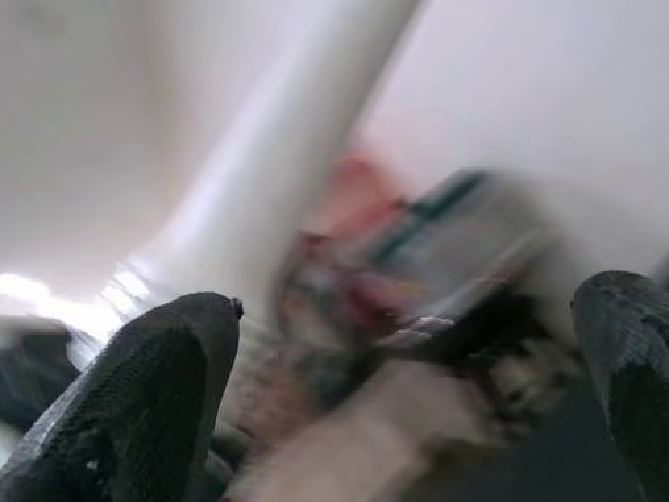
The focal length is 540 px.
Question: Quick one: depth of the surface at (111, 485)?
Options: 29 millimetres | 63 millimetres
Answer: 63 millimetres

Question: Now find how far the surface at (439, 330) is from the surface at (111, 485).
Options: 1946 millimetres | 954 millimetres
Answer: 954 millimetres

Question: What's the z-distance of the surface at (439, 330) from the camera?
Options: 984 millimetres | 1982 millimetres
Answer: 984 millimetres

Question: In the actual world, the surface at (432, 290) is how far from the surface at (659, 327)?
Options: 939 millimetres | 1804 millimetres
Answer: 939 millimetres

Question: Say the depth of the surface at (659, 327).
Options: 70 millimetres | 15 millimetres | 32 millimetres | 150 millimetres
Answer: 70 millimetres

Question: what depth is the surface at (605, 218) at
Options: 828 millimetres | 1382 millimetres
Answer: 828 millimetres

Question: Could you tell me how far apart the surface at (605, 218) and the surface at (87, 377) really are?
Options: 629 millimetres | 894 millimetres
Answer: 894 millimetres

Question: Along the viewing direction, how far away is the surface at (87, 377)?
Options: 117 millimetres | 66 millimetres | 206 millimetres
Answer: 66 millimetres

